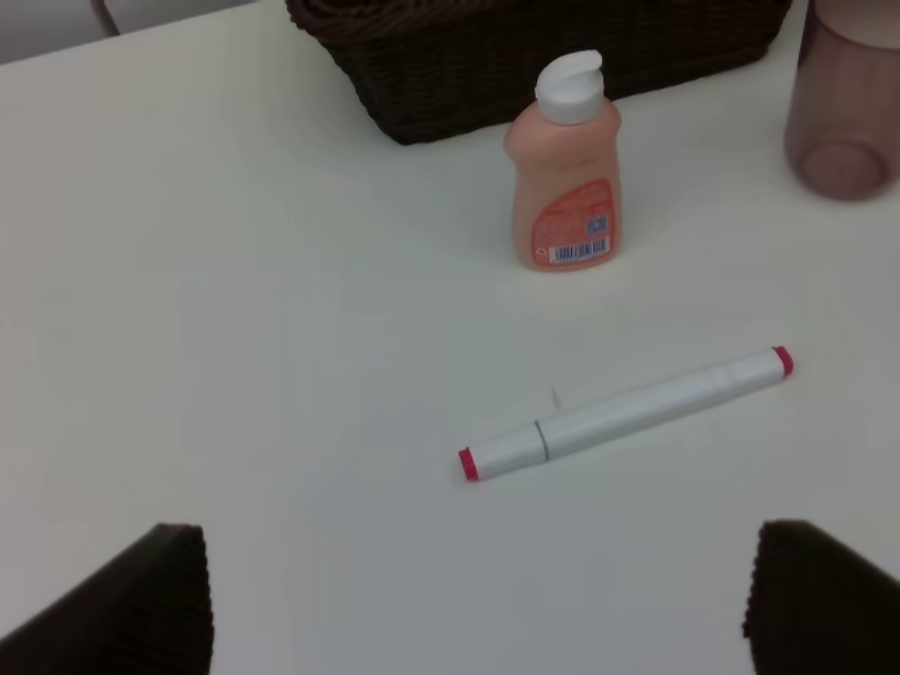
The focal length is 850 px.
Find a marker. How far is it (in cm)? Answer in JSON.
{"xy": [626, 414], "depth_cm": 38.3}
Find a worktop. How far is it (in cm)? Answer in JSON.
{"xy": [210, 350], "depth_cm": 43.9}
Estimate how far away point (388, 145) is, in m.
0.512
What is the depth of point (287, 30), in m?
0.585
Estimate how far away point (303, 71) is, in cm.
55.9
